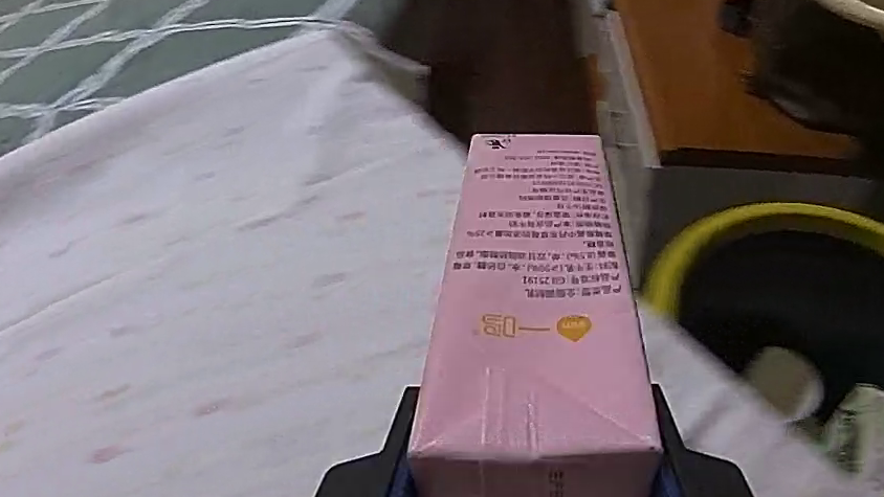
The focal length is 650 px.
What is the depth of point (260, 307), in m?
0.272
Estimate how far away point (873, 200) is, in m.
0.725
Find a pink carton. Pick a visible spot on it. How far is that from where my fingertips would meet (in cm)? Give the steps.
Where the fingertips would meet: at (522, 419), depth ≈ 13.1 cm
Pink carton: at (537, 449), depth ≈ 9.3 cm
Ahead = object depth - fingertip depth = 9.3 - 13.1 = -3.8 cm
Right of the fingertips ≈ 0.2 cm
Down from the fingertips ≈ -0.5 cm
Distance = √(ahead² + right² + down²) = √((-3.8)² + 0.2² + (-0.5)²) = 3.8 cm
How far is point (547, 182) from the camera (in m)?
0.157
